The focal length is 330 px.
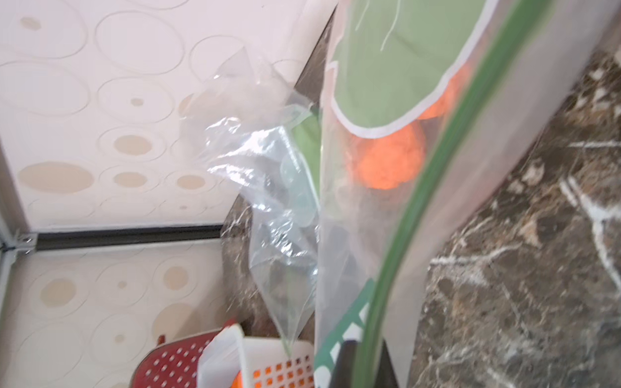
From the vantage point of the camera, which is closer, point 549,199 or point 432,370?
point 549,199

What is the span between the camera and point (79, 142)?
25.00 inches

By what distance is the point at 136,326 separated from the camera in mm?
853

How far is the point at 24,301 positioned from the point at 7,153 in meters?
0.332

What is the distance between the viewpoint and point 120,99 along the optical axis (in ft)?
1.869

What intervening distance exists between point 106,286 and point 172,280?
0.133 meters

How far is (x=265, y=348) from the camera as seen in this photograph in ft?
1.325

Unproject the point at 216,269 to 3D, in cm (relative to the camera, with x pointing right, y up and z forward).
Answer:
(-24.3, -18.6, 97.2)

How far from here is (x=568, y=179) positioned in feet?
0.575

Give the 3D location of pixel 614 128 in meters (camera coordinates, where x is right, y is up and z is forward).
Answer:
(0.164, 0.032, 0.154)

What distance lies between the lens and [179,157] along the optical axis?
71.8 cm

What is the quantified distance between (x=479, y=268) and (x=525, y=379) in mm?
68

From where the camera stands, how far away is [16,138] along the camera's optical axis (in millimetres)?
599

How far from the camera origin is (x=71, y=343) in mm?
798

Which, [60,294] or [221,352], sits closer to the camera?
[221,352]

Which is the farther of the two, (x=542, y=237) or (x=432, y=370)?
(x=432, y=370)

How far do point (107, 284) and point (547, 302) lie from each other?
0.914 m
